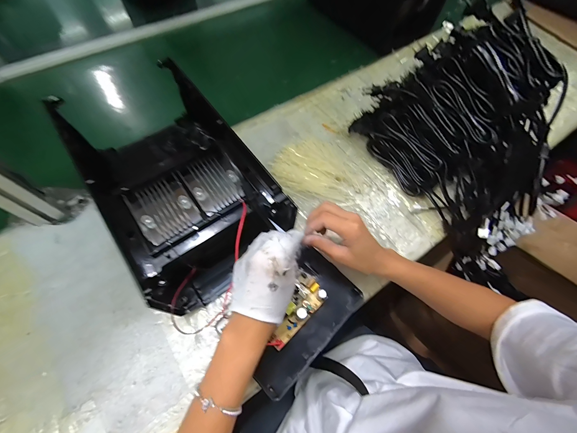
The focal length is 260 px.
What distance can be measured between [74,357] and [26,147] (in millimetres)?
570

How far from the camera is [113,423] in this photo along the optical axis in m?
0.314

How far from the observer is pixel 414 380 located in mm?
392

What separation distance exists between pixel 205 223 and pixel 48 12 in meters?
1.232

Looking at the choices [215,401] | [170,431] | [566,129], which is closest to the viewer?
[215,401]

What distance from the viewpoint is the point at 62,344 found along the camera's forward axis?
1.146 ft

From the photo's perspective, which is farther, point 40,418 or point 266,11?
point 266,11

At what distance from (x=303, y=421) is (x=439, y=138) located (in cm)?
54.4

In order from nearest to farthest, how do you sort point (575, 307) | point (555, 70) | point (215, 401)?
point (215, 401) → point (555, 70) → point (575, 307)

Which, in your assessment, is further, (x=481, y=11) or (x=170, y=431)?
(x=481, y=11)

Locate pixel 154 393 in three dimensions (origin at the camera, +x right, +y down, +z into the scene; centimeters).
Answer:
(-17.4, 23.0, 33.2)

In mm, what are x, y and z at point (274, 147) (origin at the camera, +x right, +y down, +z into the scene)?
(-28, -139, 512)

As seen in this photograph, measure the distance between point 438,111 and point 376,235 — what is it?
251mm

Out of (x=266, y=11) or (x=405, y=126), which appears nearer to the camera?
(x=405, y=126)

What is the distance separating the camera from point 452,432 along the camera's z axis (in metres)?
0.240

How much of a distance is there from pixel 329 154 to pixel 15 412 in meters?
0.586

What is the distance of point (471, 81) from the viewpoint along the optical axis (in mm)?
433

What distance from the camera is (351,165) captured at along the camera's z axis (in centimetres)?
50.4

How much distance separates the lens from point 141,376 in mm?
341

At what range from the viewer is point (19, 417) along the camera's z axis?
314 mm

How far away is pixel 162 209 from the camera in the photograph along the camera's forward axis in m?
0.315

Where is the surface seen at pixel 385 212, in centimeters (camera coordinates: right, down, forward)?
(17.6, -0.7, 46.5)
